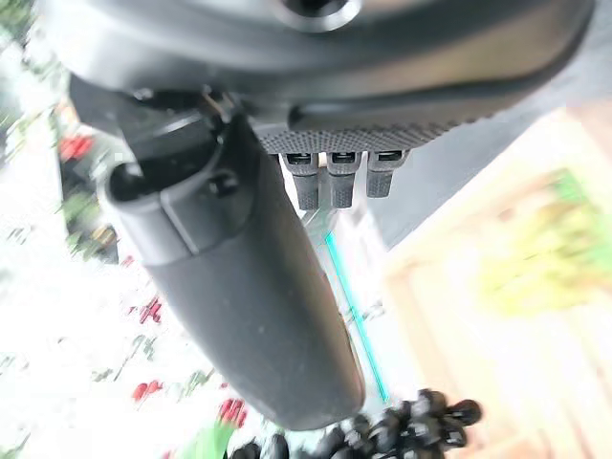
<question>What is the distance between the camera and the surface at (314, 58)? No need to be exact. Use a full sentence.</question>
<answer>From the lens, the surface at (314, 58) is about 0.04 meters away.</answer>
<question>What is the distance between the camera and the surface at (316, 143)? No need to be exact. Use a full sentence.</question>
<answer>From the lens, the surface at (316, 143) is about 0.09 meters away.</answer>
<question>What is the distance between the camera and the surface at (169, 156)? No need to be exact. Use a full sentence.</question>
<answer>From the lens, the surface at (169, 156) is about 0.05 meters away.</answer>
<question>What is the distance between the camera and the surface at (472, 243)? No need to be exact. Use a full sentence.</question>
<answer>From the lens, the surface at (472, 243) is about 0.45 meters away.</answer>
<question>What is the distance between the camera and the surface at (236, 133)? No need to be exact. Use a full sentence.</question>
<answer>From the lens, the surface at (236, 133) is about 0.05 meters away.</answer>
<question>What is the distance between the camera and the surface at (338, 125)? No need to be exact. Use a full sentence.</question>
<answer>From the lens, the surface at (338, 125) is about 0.06 meters away.</answer>
